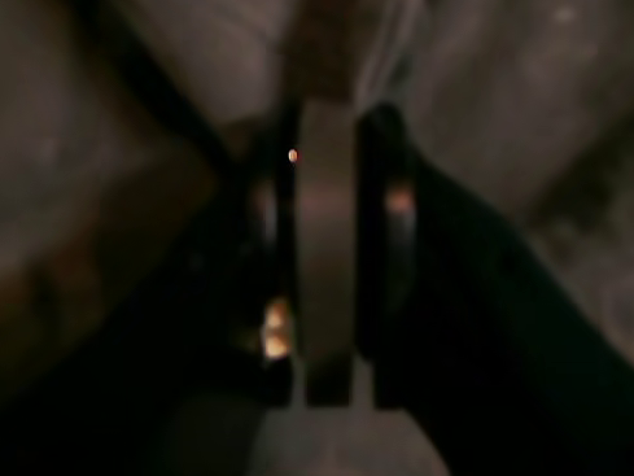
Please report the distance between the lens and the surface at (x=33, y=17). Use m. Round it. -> 0.15 m
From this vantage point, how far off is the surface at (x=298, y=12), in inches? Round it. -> 5 in
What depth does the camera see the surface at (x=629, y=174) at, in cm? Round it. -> 12 cm
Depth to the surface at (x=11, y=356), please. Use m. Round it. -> 0.16 m
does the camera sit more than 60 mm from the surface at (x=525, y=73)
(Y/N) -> Y
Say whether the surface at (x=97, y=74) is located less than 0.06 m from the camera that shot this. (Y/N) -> N
